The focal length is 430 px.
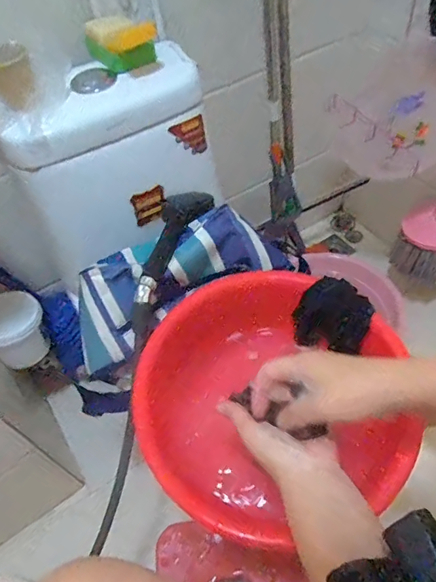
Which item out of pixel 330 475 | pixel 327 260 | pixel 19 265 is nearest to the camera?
pixel 330 475

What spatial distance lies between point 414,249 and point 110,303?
788 mm

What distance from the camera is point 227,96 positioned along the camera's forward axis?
3.213ft

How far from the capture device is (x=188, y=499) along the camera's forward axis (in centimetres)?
44.5

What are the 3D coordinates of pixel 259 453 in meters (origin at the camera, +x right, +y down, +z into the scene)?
(0.037, 0.146, 0.386)

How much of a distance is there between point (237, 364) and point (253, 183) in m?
0.64

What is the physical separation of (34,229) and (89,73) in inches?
13.81

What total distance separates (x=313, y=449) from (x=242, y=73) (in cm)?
83.3

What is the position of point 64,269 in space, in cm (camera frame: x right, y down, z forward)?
(-33.0, -4.6, 92.2)

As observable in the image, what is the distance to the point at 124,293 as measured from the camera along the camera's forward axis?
0.60 m

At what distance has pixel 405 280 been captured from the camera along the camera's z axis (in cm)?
111.2

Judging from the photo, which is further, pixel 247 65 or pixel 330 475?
pixel 247 65

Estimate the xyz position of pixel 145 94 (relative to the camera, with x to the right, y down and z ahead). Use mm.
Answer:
(-114, -310, 679)

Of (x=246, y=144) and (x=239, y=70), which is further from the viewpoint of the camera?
(x=246, y=144)

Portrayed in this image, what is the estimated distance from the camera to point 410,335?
45.24 inches

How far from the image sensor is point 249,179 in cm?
111.8

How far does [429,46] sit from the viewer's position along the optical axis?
2.970 feet

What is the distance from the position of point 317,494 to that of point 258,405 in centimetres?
9.8

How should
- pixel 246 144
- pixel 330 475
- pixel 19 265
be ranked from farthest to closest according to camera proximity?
pixel 246 144 > pixel 19 265 > pixel 330 475

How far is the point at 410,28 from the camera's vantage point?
2.977ft

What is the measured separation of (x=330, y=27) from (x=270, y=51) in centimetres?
19.3

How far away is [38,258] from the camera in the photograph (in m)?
0.90

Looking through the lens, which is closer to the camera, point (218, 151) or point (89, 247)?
point (89, 247)
